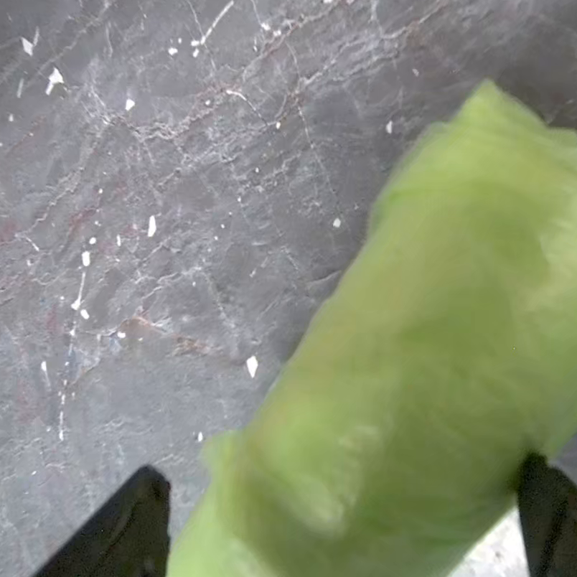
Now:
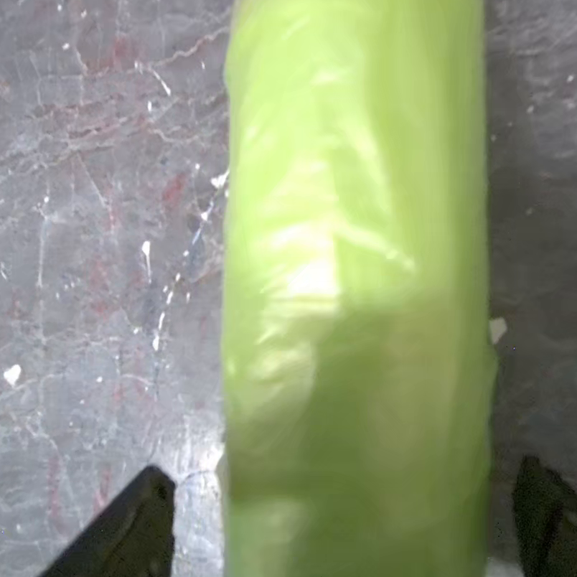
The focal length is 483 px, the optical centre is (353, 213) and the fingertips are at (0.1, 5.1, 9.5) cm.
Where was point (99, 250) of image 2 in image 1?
[18, 376]
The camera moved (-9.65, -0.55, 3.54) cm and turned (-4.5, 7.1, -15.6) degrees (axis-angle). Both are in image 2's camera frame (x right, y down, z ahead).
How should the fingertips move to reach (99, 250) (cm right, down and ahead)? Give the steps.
Match in image 1: (18, 376)
Lens distortion: small
Without the rotation = (18, 376) rotated by (4.5, -7.1, 15.6) degrees = (-103, 238)
Parallax in x = -103 - 99 = -202 px
Pixels from centre = -103 - 353 = -456 px
Depth = (focal length · move right - pixels from centre · move ahead) / parallax = (483 · (-9.65) - (-456) · 3.54) / (-202) = (-4660.95 - (-1614.24)) / (-202) = -3046.71 / (-202) = 15.1 cm
Right of the camera = (x - centre x) · depth / focal length = (99 - 353) · 15.1 / 483 = -7.9 cm
Down from the camera = (y - centre y) · depth / focal length = (250 - 213) · 15.1 / 483 = 1.2 cm
From the fingertips = (right, down, depth) - fingertips = (-7.9, 1.2, 15.1) - (0.1, 5.1, 9.5) = (-8.0, -3.9, 5.6) cm
Between the fingers? no
